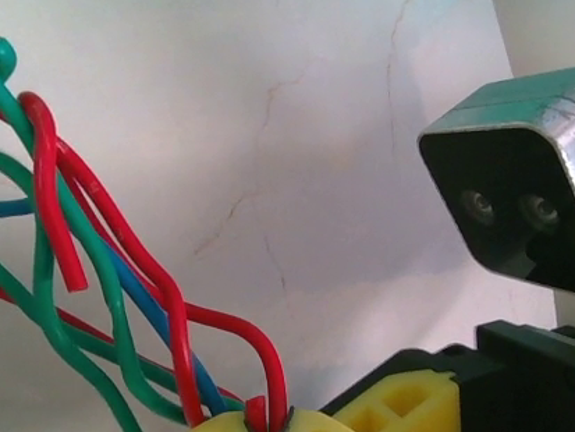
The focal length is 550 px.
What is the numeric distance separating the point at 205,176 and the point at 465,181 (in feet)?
0.288

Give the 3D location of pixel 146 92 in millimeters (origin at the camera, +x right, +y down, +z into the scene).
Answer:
(-44, -38, 169)

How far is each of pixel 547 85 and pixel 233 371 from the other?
0.120 meters

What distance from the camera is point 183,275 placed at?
166mm

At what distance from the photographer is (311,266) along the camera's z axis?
22.0cm

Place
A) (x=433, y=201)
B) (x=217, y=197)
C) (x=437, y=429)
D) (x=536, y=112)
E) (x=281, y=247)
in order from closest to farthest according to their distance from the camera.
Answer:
(x=536, y=112)
(x=437, y=429)
(x=217, y=197)
(x=281, y=247)
(x=433, y=201)

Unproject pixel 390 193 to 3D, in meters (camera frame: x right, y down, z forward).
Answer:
(0.053, -0.012, 0.289)

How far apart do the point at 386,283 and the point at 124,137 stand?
0.154 meters

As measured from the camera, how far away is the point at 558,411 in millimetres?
130

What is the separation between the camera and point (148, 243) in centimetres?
15.8

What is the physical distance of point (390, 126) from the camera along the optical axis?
304 mm

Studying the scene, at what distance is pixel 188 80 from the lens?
0.185 m

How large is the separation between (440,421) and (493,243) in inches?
1.72

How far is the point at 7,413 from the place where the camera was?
117 millimetres

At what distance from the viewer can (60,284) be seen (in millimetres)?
133

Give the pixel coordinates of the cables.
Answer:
(81, 257)

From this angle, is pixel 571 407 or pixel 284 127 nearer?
pixel 571 407

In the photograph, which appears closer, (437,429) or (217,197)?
(437,429)
